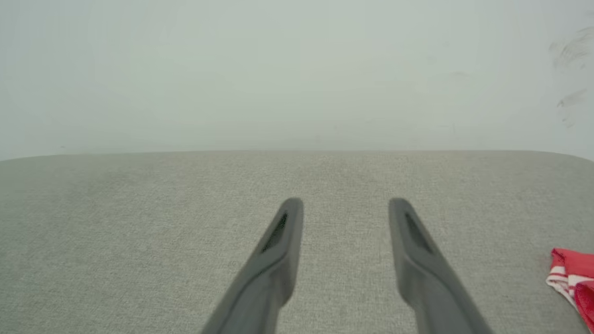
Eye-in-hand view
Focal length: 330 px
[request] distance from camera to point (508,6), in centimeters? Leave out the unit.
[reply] 49.2
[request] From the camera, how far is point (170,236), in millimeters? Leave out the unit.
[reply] 351
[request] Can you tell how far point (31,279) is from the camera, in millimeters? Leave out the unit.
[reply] 325
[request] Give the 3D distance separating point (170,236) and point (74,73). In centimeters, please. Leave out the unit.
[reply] 58.3
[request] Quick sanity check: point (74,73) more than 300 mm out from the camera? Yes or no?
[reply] Yes
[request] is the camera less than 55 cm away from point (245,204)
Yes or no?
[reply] Yes
